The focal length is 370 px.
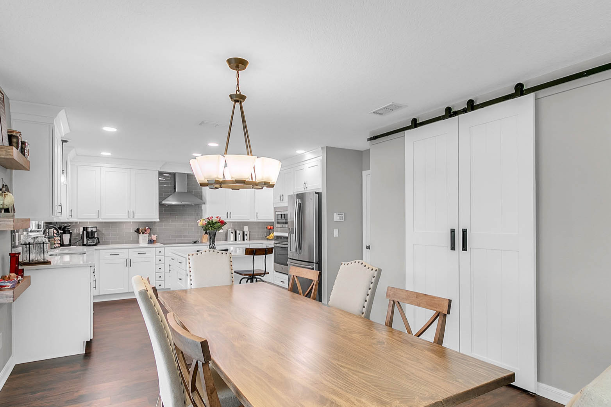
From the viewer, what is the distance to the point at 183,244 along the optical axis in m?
6.67

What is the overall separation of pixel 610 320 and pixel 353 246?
3453 millimetres

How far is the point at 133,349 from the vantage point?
3721mm

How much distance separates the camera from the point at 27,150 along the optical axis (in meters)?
3.32

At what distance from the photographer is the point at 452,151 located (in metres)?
3.35

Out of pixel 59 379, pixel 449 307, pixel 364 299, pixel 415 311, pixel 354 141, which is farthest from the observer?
pixel 354 141

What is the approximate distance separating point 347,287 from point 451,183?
154 cm

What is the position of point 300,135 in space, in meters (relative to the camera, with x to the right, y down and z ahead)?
(-0.05, -0.84, 4.68)

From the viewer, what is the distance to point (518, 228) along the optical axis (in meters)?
2.76

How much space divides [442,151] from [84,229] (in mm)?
5951

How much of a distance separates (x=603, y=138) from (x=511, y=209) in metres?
0.75

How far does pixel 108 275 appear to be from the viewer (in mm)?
6001

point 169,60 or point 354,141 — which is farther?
point 354,141

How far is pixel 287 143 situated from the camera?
514 centimetres

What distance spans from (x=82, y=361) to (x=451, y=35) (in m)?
4.02

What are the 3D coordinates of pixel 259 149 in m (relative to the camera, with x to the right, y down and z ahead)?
(-0.66, -0.78, 5.52)

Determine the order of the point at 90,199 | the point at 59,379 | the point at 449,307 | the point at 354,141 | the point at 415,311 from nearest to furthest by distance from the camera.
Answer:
the point at 449,307 → the point at 59,379 → the point at 415,311 → the point at 354,141 → the point at 90,199

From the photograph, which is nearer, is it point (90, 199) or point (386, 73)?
point (386, 73)

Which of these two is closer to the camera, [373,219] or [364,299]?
[364,299]

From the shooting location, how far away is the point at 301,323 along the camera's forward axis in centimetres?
206

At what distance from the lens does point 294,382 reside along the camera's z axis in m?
1.29

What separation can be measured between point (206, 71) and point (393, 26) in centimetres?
136

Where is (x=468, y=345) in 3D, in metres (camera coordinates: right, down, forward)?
(1.46, 1.28, 3.15)
